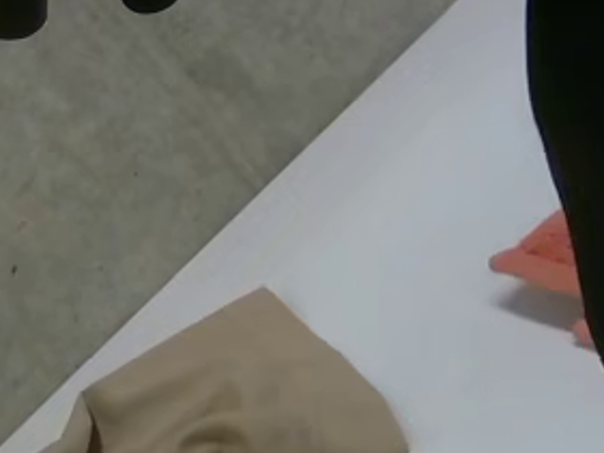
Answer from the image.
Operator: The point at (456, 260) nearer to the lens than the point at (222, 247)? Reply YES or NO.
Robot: YES.
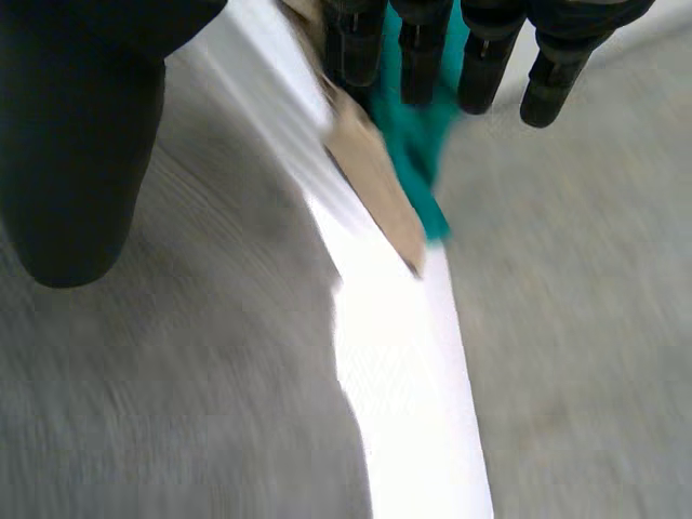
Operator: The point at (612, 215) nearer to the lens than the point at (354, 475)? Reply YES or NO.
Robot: NO.
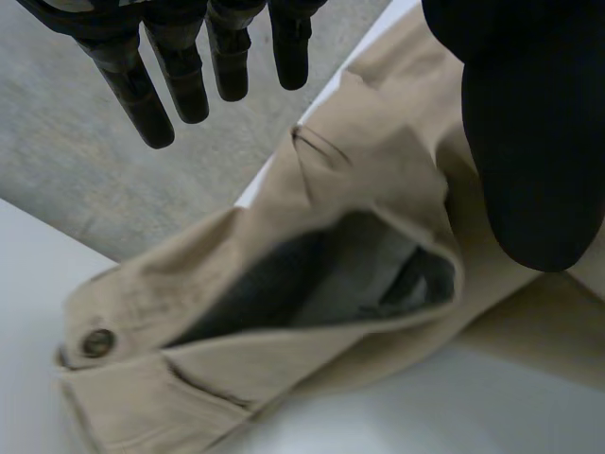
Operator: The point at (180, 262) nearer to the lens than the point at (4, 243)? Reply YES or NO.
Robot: YES.
